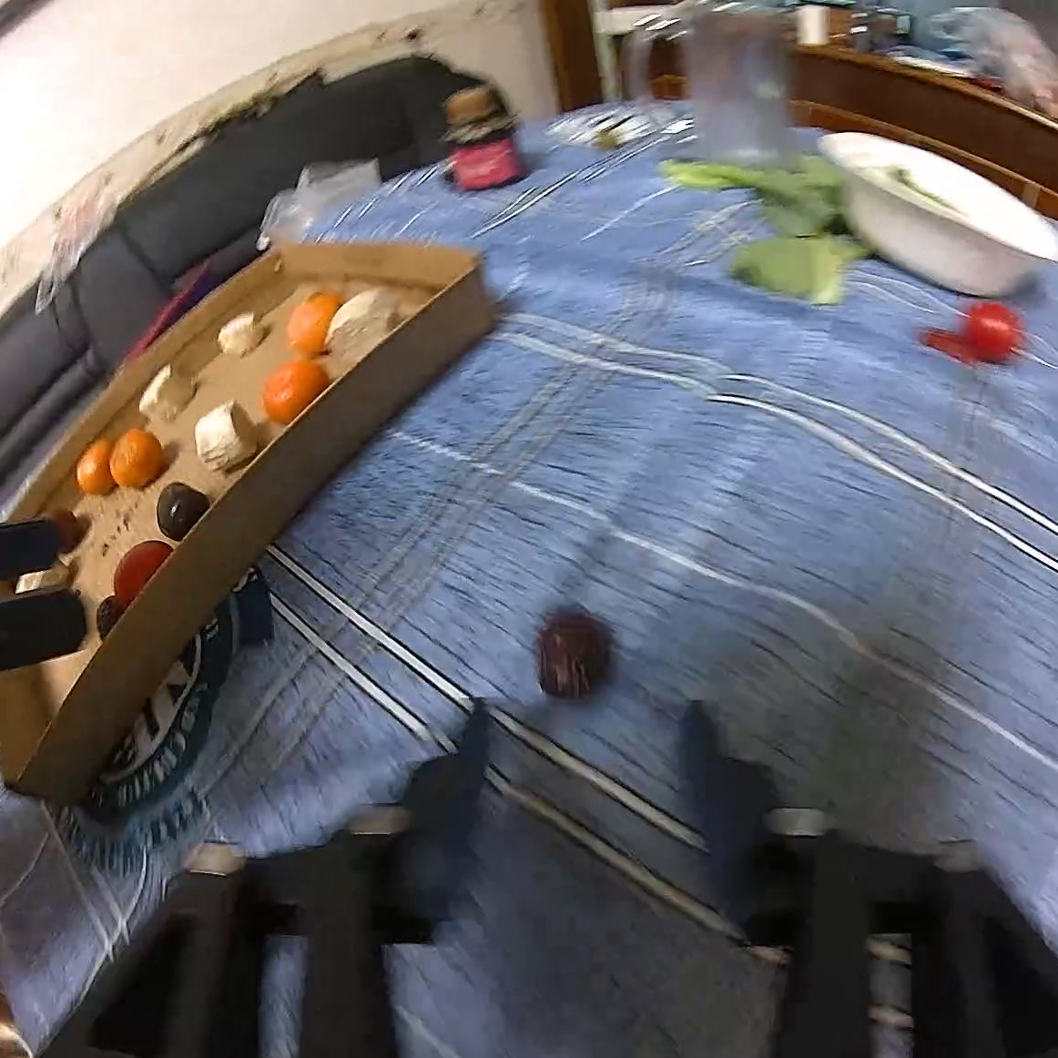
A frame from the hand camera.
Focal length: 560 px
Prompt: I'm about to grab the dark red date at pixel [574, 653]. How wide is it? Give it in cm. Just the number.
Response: 2.1

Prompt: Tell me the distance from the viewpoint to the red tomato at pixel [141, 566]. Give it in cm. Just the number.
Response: 16.7

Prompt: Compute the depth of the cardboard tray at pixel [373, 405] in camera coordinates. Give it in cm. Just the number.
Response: 20.8

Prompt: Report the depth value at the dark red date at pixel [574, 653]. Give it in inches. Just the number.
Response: 5.6

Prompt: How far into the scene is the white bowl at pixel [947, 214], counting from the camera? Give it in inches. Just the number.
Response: 7.1

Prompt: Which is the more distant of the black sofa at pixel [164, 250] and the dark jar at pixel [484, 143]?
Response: black sofa

